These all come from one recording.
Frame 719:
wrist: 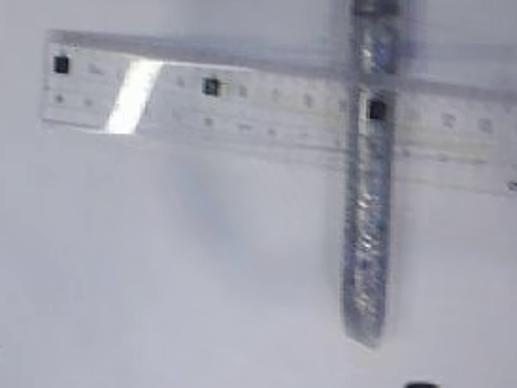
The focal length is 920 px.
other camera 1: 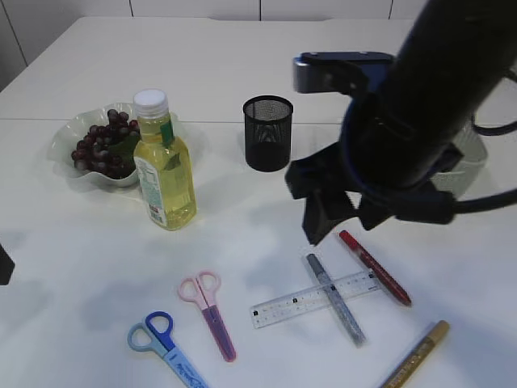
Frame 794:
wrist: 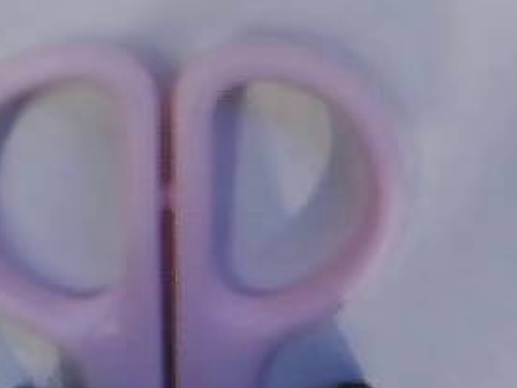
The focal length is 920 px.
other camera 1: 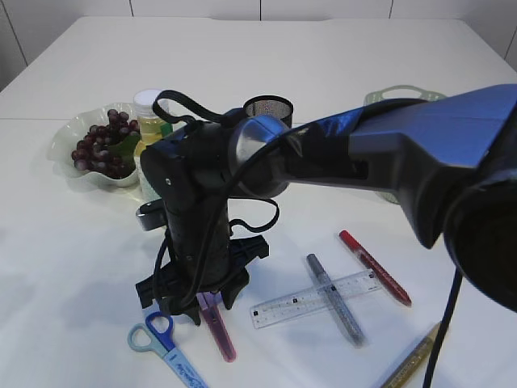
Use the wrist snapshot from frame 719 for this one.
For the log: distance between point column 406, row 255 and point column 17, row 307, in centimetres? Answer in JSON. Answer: {"estimate_cm": 12.9}
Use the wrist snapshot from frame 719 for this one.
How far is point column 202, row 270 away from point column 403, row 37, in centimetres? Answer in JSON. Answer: {"estimate_cm": 9.5}
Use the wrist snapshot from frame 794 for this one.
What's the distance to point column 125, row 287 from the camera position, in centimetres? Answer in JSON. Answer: {"estimate_cm": 10.9}
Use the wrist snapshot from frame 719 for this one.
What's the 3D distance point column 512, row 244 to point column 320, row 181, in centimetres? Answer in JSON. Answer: {"estimate_cm": 6.0}
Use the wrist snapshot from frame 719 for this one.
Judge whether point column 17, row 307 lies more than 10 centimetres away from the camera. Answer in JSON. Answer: {"estimate": true}
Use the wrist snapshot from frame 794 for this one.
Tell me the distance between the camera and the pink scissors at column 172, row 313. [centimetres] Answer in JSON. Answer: {"estimate_cm": 11.1}
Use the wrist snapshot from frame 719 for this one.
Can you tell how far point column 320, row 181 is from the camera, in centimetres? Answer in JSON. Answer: {"estimate_cm": 29.0}
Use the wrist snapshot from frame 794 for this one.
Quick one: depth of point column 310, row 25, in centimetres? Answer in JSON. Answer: {"estimate_cm": 10.3}
